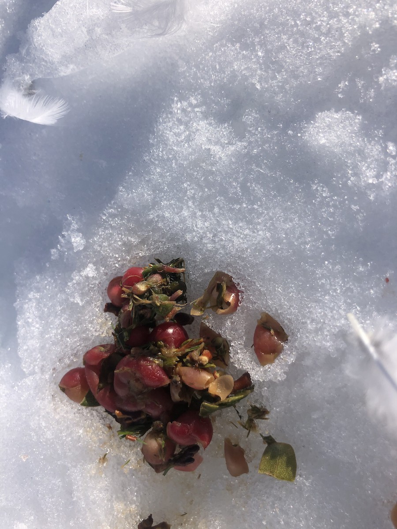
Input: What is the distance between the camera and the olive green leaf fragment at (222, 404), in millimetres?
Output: That's 115 mm.
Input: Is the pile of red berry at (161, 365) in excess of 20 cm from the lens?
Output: no
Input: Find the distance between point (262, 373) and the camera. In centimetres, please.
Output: 12.4 cm from the camera.
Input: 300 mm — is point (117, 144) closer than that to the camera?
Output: yes
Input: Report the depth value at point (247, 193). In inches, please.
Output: About 5.0 in from the camera.
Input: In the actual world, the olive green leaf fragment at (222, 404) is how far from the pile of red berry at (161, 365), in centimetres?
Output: It's about 1.6 cm.
